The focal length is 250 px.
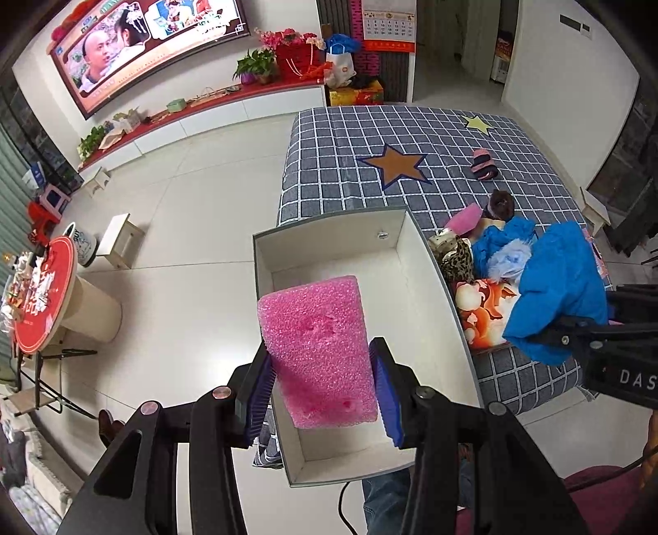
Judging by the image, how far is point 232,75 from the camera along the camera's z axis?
134.0cm

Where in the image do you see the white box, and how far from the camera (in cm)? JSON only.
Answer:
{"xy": [427, 296], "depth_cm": 29.5}

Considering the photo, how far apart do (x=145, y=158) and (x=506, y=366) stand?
263.3 cm

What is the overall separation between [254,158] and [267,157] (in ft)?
0.27

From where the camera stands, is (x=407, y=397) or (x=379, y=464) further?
(x=379, y=464)

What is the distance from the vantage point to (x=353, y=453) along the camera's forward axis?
10.14 inches

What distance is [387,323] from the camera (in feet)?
1.08

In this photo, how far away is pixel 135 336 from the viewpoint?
37.78 inches

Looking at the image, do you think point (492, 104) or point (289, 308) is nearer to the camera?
point (289, 308)

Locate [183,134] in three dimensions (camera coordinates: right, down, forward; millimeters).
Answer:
(-1112, -1168, 1540)

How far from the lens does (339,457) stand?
0.26 m

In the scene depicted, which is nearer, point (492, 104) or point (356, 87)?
point (356, 87)

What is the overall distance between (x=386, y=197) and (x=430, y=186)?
0.324 feet

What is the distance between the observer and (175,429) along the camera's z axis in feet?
0.20

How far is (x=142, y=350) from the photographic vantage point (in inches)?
36.48

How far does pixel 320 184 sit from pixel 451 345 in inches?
13.97

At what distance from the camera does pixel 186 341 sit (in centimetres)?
93.6

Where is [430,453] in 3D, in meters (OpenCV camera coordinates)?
(0.027, 0.044, 0.049)
